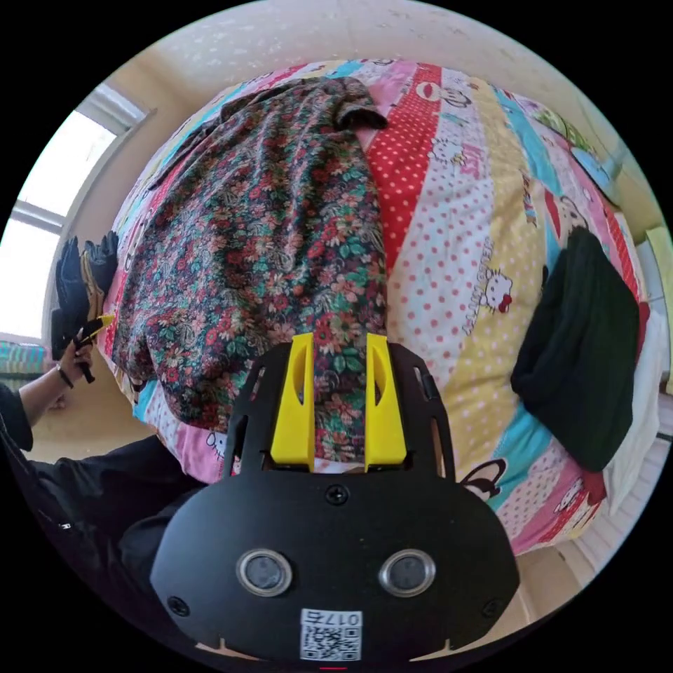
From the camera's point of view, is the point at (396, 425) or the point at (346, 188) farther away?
The point at (346, 188).

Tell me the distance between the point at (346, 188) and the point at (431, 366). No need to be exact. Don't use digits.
Twenty-three centimetres.

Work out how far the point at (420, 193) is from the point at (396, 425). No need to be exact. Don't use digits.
Twenty-six centimetres.

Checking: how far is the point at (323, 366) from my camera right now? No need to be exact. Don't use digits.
Eighteen centimetres.

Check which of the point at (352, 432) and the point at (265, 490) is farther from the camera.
The point at (352, 432).

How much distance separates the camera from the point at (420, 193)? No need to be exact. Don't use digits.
Nineteen centimetres.

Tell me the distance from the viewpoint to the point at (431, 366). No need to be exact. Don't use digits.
Eighteen centimetres.

